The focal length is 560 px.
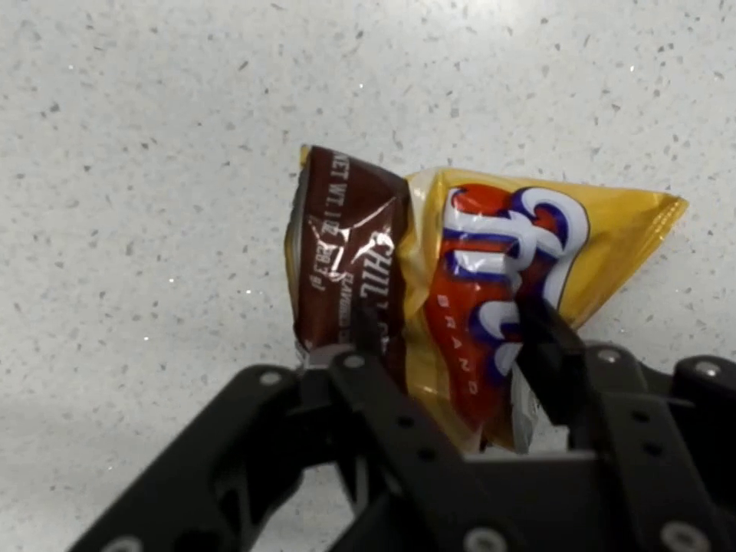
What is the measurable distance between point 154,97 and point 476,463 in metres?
0.163

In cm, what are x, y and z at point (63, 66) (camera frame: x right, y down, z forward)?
(-10.4, -7.1, 18.7)

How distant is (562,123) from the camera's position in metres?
0.209

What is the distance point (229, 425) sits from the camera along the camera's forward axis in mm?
102

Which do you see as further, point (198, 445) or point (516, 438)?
point (516, 438)

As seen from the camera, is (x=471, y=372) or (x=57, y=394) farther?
(x=57, y=394)

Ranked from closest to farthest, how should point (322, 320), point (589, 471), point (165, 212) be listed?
point (589, 471), point (322, 320), point (165, 212)

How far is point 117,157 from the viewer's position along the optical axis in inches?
7.68

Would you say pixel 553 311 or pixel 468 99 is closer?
pixel 553 311

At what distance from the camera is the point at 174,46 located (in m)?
0.190

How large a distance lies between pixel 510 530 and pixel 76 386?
0.618 feet

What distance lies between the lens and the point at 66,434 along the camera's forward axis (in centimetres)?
21.3

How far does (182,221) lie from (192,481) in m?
0.131

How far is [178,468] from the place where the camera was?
91 millimetres

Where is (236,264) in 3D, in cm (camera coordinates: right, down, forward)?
(-4.9, -0.4, 20.7)

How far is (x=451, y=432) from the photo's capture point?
0.161 meters

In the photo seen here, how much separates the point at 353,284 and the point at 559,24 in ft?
0.413

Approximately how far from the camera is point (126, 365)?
210 mm

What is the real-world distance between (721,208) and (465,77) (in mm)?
112

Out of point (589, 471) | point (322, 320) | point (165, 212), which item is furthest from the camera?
point (165, 212)

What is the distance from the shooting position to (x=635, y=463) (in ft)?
0.287

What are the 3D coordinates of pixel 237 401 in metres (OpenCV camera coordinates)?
(-0.026, 0.025, 0.110)
